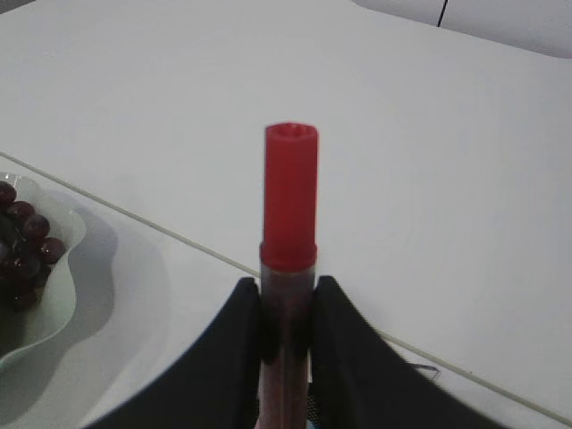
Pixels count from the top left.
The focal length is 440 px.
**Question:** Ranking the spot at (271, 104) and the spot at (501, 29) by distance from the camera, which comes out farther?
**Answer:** The spot at (501, 29).

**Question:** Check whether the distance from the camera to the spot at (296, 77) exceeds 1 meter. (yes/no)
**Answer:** No.

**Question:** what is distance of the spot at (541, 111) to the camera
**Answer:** Approx. 0.552 meters.

